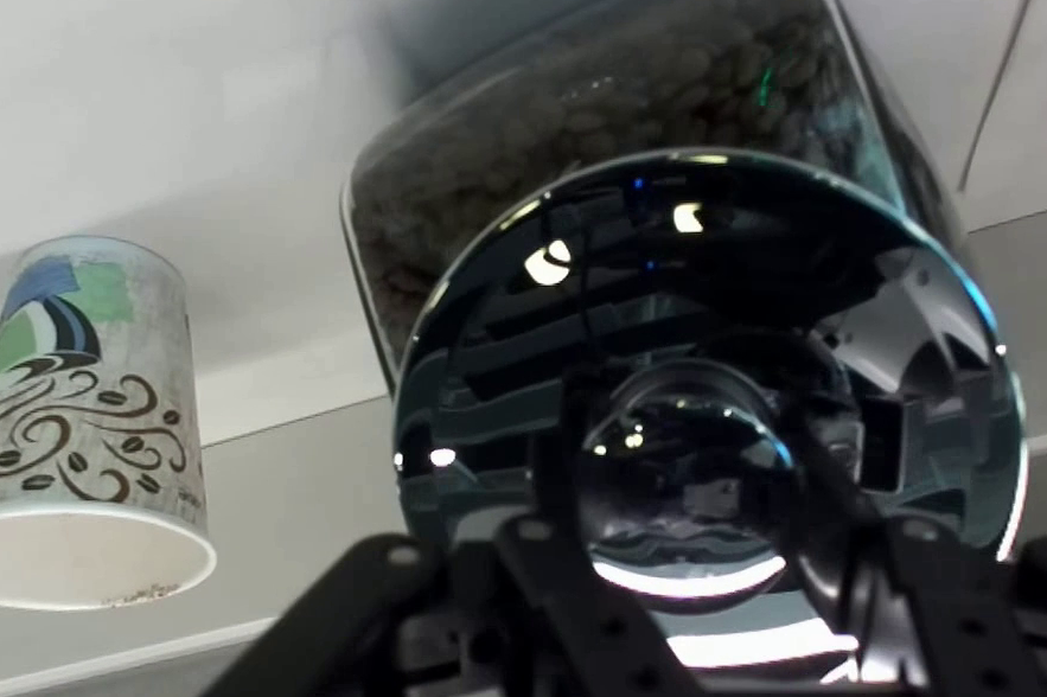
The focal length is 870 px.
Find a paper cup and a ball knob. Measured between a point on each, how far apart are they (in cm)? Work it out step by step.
Paper cup: pixel (84, 400), depth ~ 27.4 cm
Ball knob: pixel (689, 506), depth ~ 16.7 cm
Gap in the image plane ~ 16.9 cm
Depth gap = 27.4 - 16.7 = 10.7 cm
Distance = sqrt(gap in the image plane**2 + depth gap**2) = sqrt(16.9**2 + 10.7**2) = 20.0 cm
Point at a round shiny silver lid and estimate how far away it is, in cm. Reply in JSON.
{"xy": [505, 327], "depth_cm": 17.7}
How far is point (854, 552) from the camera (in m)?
0.132
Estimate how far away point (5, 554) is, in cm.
29.2
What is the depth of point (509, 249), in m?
0.172
